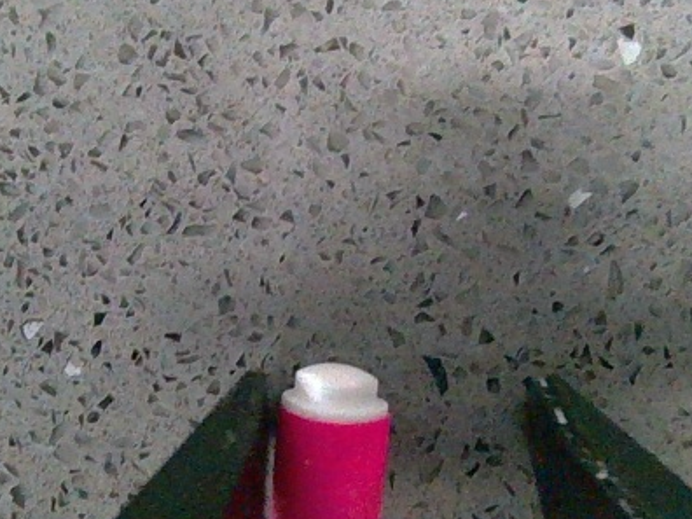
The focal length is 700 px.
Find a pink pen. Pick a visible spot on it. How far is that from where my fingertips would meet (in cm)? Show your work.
Where the fingertips would meet: at (384, 398), depth ≈ 10.0 cm
Pink pen: at (334, 422), depth ≈ 8.9 cm
Forward = object depth − fingertip depth = 8.9 − 10.0 = -1.1 cm
Right of the fingertips ≈ -0.7 cm
Down from the fingertips ≈ 0.0 cm
Straight-line distance = √(forward² + right² + down²) = √((-1.1)² + (-0.7)² + 0.0²) = 1.3 cm
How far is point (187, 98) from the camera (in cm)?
10.4
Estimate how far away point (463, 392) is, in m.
0.101
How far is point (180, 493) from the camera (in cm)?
7.3
